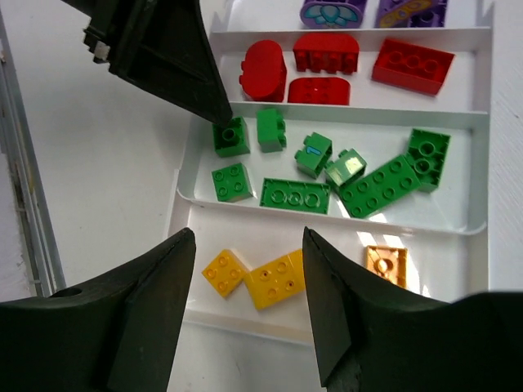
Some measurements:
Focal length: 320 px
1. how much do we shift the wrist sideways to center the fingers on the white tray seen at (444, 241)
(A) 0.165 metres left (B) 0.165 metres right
B
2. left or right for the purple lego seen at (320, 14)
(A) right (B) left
A
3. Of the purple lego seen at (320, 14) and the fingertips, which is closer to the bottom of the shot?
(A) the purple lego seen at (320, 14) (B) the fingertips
B
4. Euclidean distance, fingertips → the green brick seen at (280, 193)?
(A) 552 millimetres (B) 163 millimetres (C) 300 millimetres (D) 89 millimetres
B
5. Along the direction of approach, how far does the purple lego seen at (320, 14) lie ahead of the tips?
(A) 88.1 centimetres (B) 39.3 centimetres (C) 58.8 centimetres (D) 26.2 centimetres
D
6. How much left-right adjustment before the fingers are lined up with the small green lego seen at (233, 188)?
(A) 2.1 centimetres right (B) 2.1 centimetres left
B
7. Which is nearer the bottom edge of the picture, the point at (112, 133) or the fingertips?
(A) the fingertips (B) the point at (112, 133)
A
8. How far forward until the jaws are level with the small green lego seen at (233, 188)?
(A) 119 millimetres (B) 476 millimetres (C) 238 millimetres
A
